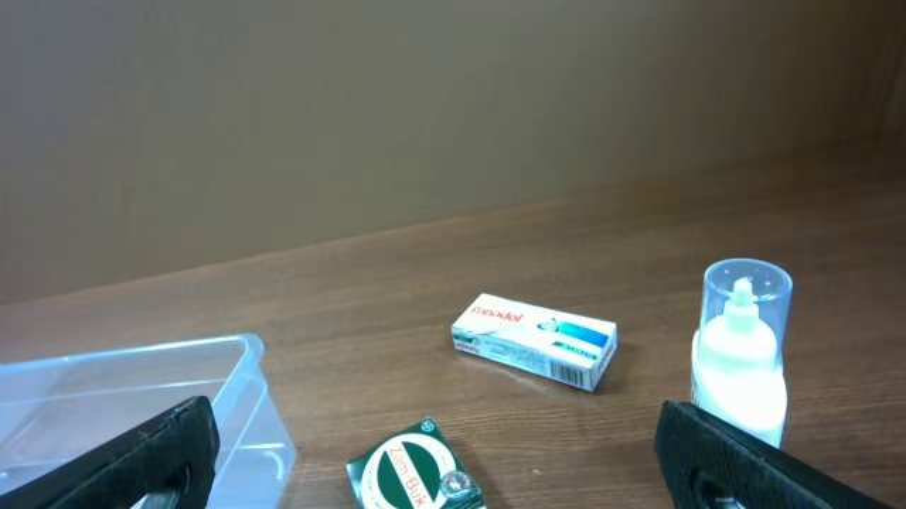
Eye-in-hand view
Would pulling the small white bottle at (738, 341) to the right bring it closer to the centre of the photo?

no

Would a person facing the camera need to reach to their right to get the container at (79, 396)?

yes

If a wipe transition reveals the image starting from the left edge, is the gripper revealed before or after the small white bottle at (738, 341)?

before

